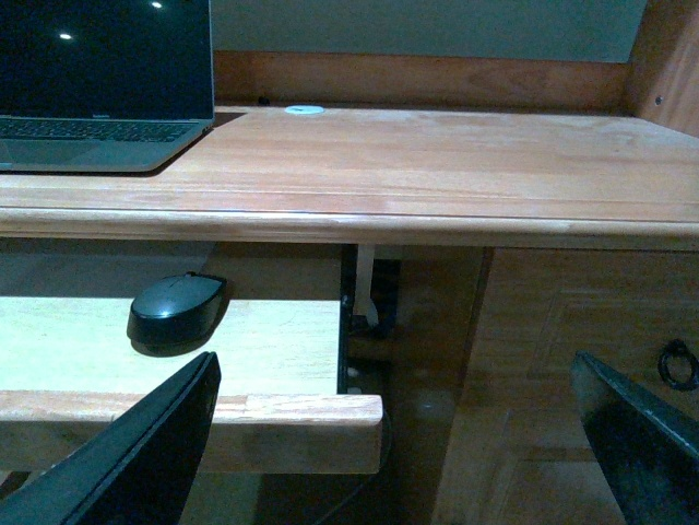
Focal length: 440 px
Input: If you measured from the camera, would the surface at [319, 373] or the surface at [660, 301] be closer?
Options: the surface at [319, 373] | the surface at [660, 301]
Output: the surface at [319, 373]
Input: Would you say the surface at [666, 338] lies more than 90cm from where the camera is?
Options: No | Yes
Output: No
Input: Which is the more distant of the surface at [64, 475] and the surface at [616, 289]?
Options: the surface at [64, 475] | the surface at [616, 289]
Output: the surface at [616, 289]
